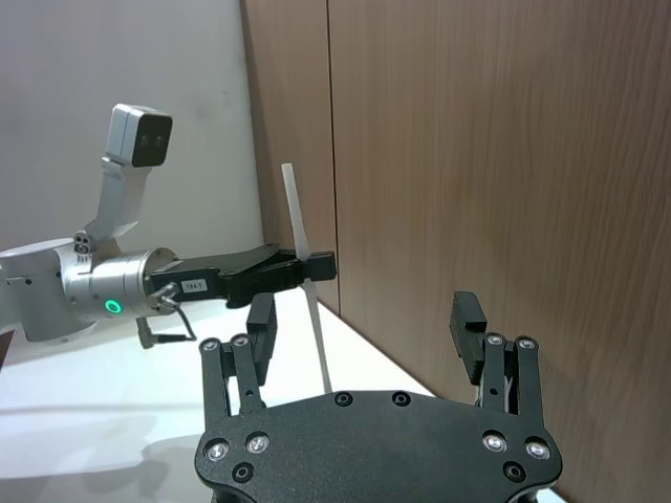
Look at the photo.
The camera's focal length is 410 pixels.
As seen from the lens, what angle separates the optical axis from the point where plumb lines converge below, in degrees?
70
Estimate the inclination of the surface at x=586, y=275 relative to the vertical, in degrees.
1
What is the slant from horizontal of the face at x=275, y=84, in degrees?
89
